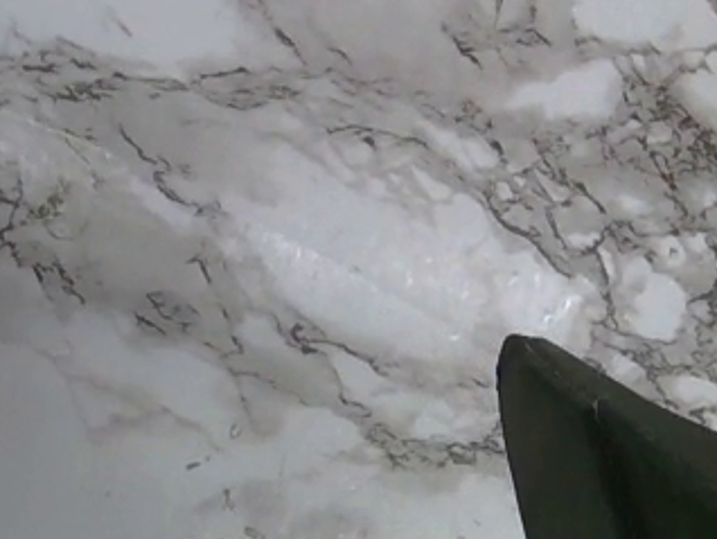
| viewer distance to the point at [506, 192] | 26 cm |
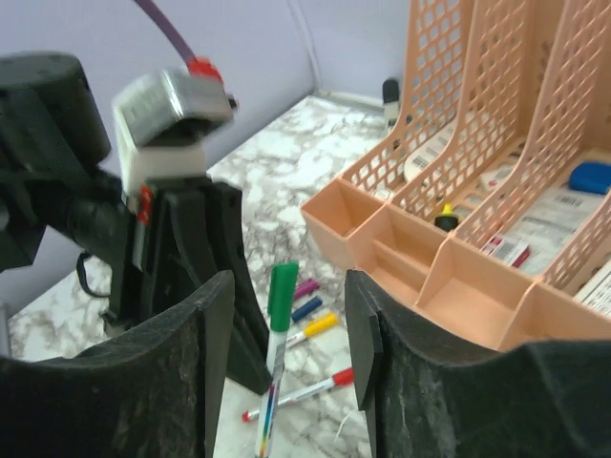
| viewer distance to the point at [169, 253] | 21 cm |
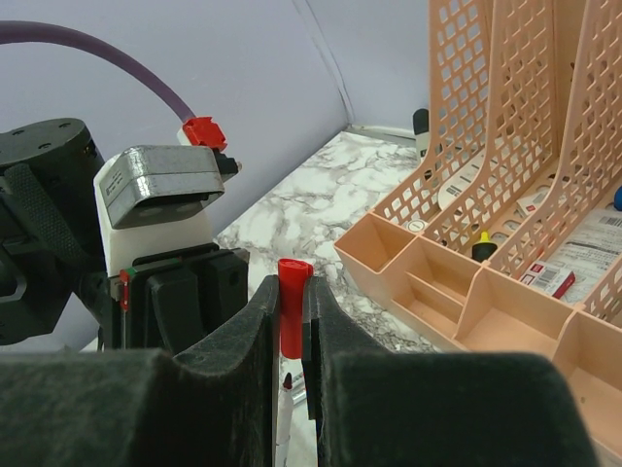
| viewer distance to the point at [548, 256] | 41 cm |
